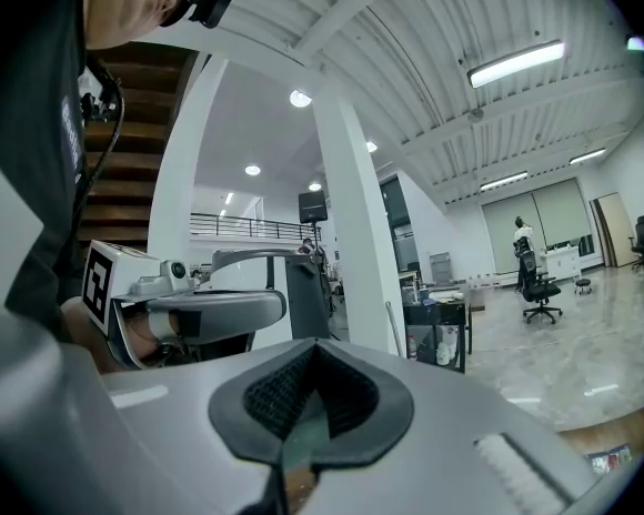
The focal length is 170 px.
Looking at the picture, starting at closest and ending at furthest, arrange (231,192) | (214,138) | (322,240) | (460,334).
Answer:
(460,334) → (214,138) → (231,192) → (322,240)

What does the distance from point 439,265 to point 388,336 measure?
523.6 cm

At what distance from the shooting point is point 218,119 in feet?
9.948

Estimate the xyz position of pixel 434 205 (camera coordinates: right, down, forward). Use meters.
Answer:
(3.725, -1.697, 4.809)

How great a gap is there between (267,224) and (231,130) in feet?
13.298

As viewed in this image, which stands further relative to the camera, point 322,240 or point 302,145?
point 322,240

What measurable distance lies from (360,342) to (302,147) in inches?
218.89

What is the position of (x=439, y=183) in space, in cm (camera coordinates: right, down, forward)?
(274.4, -172.0, 327.1)

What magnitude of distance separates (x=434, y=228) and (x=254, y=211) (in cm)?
753.7

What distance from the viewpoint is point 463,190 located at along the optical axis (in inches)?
141.12

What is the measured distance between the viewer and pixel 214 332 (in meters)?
0.096

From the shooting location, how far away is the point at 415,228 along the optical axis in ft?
17.589

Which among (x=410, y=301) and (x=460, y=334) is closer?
(x=460, y=334)

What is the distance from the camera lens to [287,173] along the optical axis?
592.6cm

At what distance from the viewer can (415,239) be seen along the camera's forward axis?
5384 mm

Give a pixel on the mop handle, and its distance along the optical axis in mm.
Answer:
(390, 323), 736 mm

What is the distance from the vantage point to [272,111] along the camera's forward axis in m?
3.233

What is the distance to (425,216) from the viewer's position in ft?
16.590
